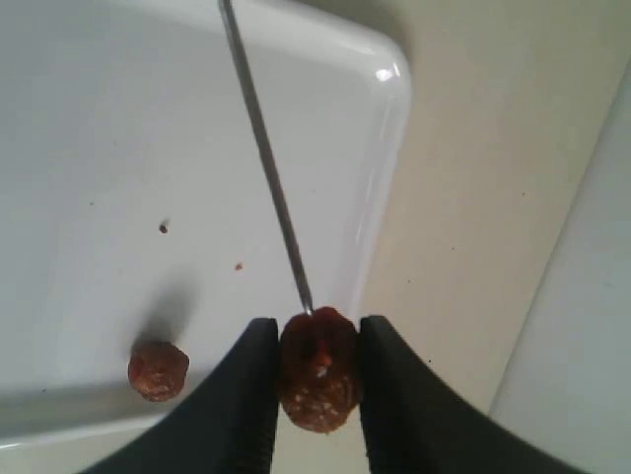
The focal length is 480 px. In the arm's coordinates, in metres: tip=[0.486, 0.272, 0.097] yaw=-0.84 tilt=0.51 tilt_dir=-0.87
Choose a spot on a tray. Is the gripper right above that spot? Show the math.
Tray: at (125, 135)
Where the gripper would land: (320, 353)
Error right in the image ≈ -0.021 m
Error up in the image ≈ 0.034 m
Image right, in the arm's axes = (cos(yaw), sin(yaw)) = (cos(-0.84), sin(-0.84)) = (0.667, -0.745)
Image up, in the arm's axes = (-sin(yaw), cos(yaw)) = (0.745, 0.667)
Move = error right × image right + error up × image up = -0.021 × (0.667, -0.745) + 0.034 × (0.745, 0.667) = (0.011, 0.038) m
Target = tip + move = (0.486, 0.272) + (0.011, 0.038) = (0.497, 0.310) m
Distance to move = √(0.011² + 0.038²) = 0.040 m
Lined up (within 0.02 m)? 0.040 ≥ 0.02, so no
